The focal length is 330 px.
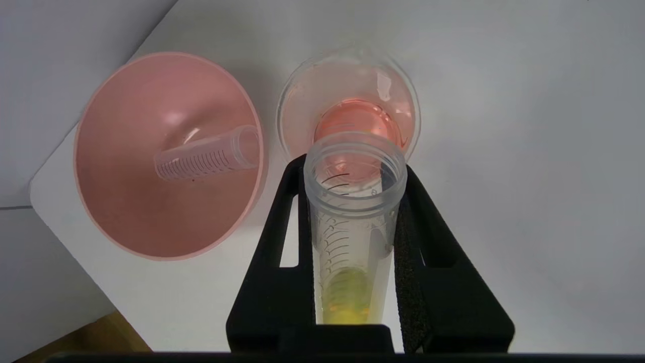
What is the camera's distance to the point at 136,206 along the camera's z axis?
27.2 cm

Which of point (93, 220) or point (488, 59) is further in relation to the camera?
point (488, 59)

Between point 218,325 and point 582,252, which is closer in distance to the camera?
point 582,252

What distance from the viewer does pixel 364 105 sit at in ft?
0.92

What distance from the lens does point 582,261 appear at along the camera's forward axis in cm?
25.4

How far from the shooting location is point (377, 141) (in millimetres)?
117

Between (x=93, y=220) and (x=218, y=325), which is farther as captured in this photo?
(x=218, y=325)

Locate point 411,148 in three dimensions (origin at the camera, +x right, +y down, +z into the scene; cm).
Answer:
(7.8, -2.5, 27.5)

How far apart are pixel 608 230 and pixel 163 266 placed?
0.39 m

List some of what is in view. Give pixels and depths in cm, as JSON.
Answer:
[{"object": "pink bowl", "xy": [126, 221], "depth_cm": 25.5}, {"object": "emptied tube", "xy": [208, 159], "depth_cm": 24.9}]

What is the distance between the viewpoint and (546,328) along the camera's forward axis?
257 millimetres

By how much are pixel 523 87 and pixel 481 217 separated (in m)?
0.11

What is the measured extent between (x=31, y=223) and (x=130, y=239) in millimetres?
247

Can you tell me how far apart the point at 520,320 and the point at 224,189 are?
0.893 ft

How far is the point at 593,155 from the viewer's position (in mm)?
254

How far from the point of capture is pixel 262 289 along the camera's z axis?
0.239 feet

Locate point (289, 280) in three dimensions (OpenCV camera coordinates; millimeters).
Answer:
(-7, 23, 75)

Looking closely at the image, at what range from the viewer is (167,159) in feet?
0.90
